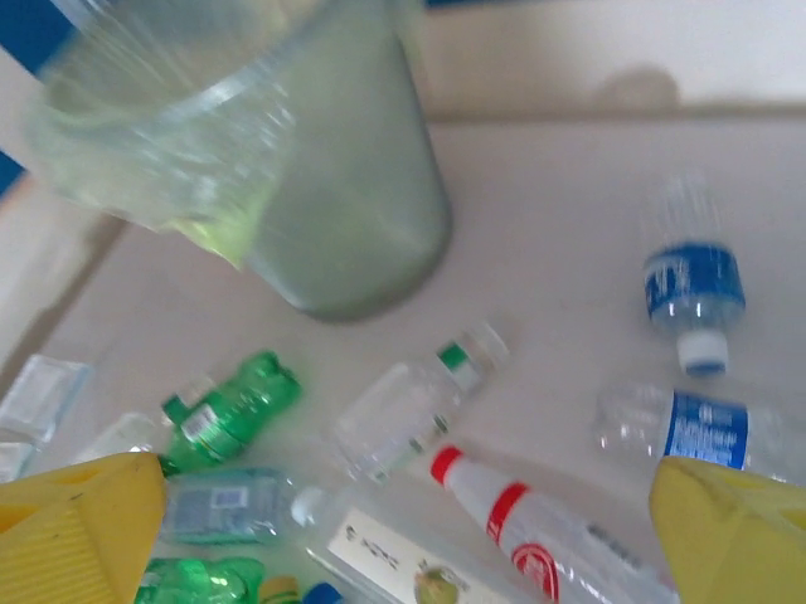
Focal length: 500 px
The gap between the jaw tips and the crumpled green bottle at (233, 404) is about 38.6 centimetres.
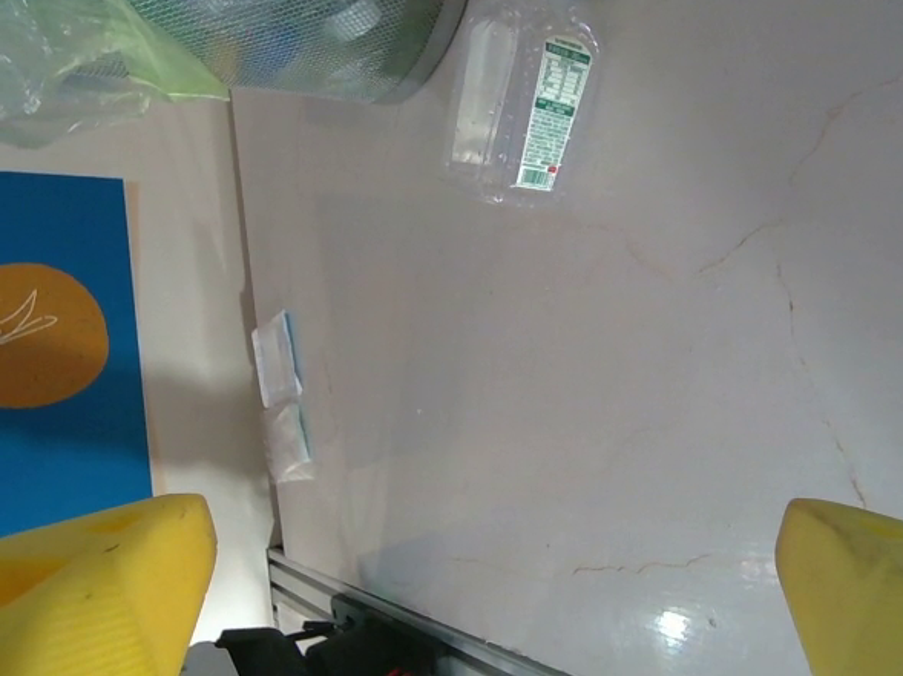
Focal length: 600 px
The gap between the jaw tips and the green-labelled bottle is about 24.7 centimetres.
